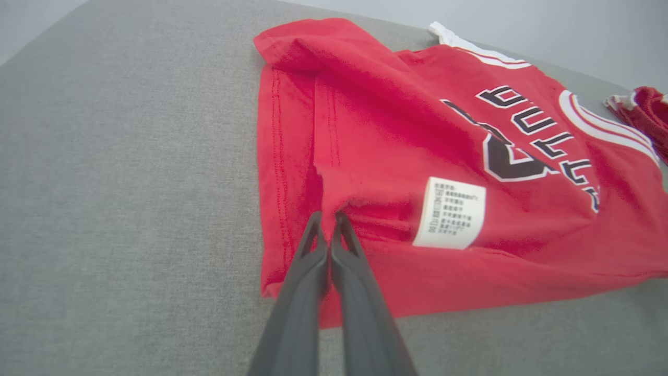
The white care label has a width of 27 mm.
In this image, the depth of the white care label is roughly 105 mm.
